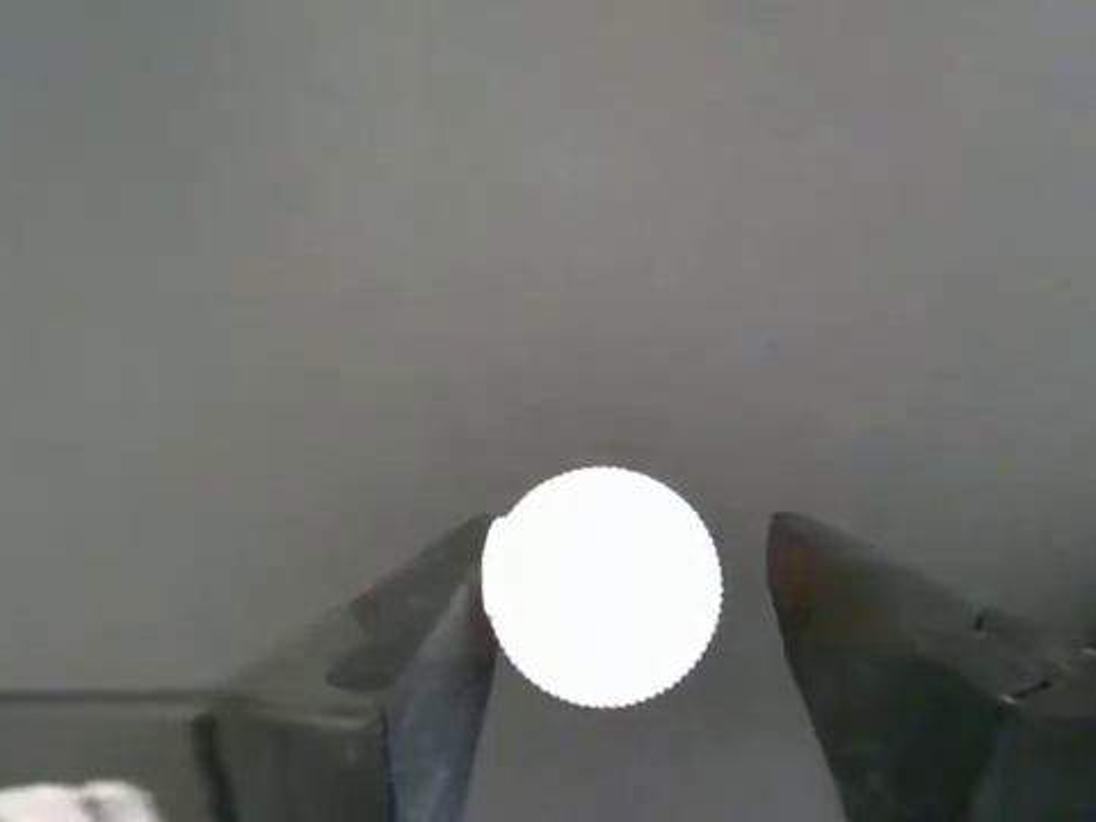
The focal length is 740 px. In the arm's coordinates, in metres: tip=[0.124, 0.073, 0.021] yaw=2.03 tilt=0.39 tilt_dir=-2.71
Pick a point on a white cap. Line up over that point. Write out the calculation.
White cap: pixel (512, 599)
Going straight down, the gripper lands at: (633, 540)
Gap right in the image ≈ -0.017 m
Gap up in the image ≈ -0.003 m
Image right, in the arm's axes = (cos(yaw), sin(yaw)) = (cos(2.03), sin(2.03)) = (-0.443, 0.896)
Image up, in the arm's axes = (-sin(yaw), cos(yaw)) = (-0.896, -0.443)
Move = gap right × image right + gap up × image up = -0.017 × (-0.443, 0.896) + (-0.003) × (-0.896, -0.443) = (0.010, -0.014) m
New position = tip + move = (0.124, 0.073) + (0.010, -0.014) = (0.134, 0.059) m
Length of the move = √(0.010² + (-0.014)²) = 0.017 m
Lined up before the move (within 0.02 m)? 0.017 < 0.02, so yes
